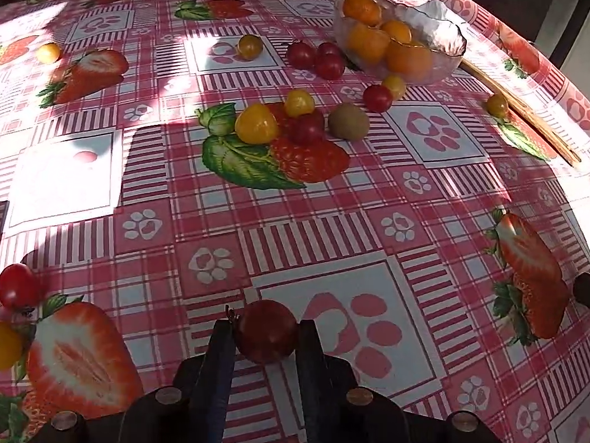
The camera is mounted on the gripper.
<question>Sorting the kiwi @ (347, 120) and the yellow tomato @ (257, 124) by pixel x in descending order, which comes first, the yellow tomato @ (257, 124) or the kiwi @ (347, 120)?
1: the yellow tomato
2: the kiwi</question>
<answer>2: the kiwi</answer>
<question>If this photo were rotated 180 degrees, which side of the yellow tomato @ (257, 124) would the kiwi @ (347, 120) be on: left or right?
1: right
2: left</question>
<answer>2: left</answer>
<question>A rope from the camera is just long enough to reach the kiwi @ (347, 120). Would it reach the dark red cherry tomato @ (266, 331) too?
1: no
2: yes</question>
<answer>2: yes</answer>
